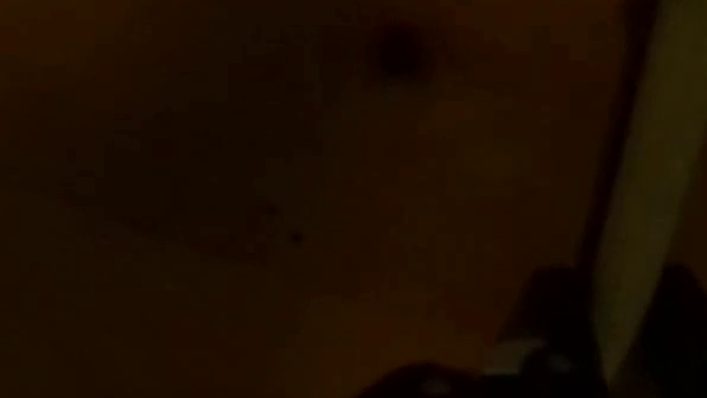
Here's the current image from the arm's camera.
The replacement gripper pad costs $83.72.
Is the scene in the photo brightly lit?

No, the scene is very dark.

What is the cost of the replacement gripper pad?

$83.72

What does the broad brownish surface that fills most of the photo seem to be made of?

It may be wood, although the image is too dark to be certain.

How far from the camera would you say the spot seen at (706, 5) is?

That's 5.1 inches.

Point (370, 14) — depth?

The depth is 5.4 inches.

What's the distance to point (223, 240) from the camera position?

Its depth is about 6.4 inches.

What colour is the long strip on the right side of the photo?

The strip is a dull olive or yellowish-green colour.

